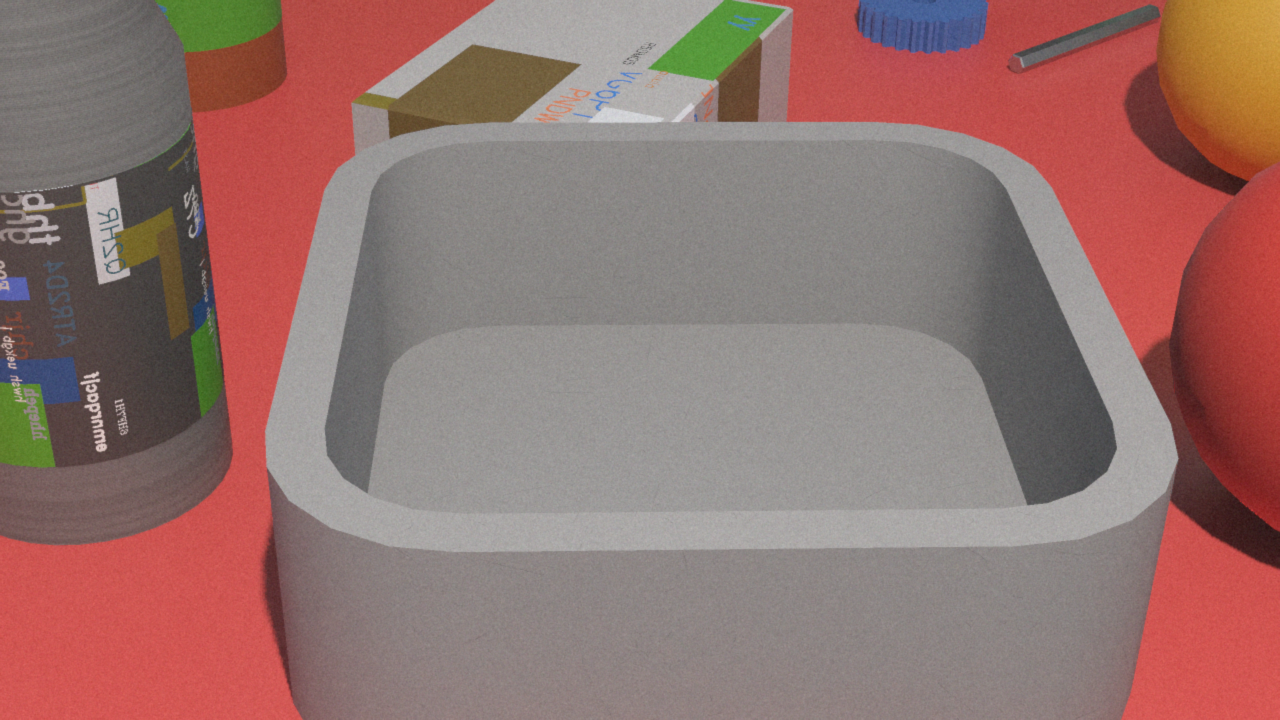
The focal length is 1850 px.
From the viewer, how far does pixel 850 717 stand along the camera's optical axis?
0.24m

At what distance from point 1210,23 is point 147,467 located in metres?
0.23

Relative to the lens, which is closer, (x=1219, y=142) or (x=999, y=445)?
(x=999, y=445)

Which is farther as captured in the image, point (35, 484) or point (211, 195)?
point (211, 195)

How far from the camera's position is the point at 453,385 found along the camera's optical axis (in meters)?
0.33

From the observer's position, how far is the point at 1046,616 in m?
0.23

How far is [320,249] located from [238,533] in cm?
4.7

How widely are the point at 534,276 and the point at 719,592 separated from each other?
12.2 cm

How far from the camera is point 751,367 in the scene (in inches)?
13.09

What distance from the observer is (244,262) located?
0.37 metres

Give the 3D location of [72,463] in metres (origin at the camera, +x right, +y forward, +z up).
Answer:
(-0.087, 0.283, -0.016)

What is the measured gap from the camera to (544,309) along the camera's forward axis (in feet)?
1.12

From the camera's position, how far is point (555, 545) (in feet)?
0.74

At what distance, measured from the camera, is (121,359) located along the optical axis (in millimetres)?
277

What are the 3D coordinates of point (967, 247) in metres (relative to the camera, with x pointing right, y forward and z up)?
(0.058, 0.328, 0.020)

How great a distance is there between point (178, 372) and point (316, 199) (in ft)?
0.37

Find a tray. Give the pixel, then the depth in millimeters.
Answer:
(709, 392), 325 millimeters

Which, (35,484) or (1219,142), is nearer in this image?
(35,484)
